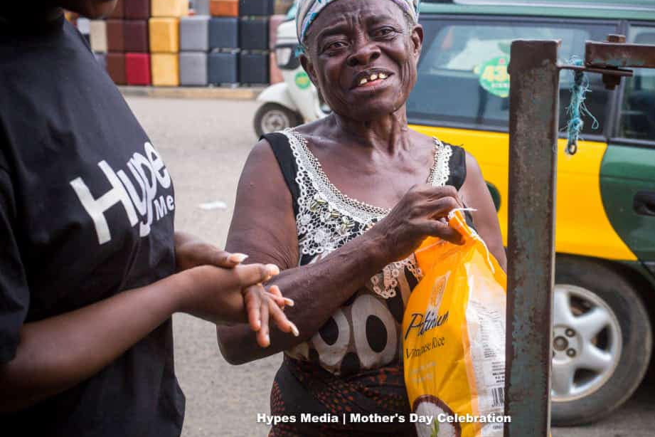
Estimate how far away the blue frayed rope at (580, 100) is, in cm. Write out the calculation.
Edges: (574, 56), (571, 155)
Physical size ≈ 16.3 cm
Apparent size = √((574 - 571)² + (155 - 56)²) = 99 px
Focal length ≈ 800 px
Distance = focal length · physical size / apparent size = 800 · 16.3 / 99 = 131.7 cm
